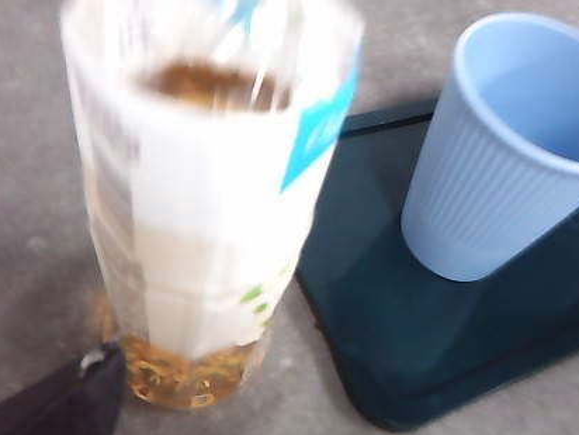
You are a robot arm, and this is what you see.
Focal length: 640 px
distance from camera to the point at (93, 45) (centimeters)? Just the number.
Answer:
12.9
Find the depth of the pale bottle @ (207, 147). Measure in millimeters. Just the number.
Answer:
131
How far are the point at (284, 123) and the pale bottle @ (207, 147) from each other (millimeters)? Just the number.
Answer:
16
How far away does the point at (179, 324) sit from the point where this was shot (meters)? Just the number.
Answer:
0.196
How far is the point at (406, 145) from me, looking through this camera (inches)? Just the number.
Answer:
14.1
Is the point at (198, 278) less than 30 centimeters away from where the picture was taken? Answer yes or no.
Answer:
Yes
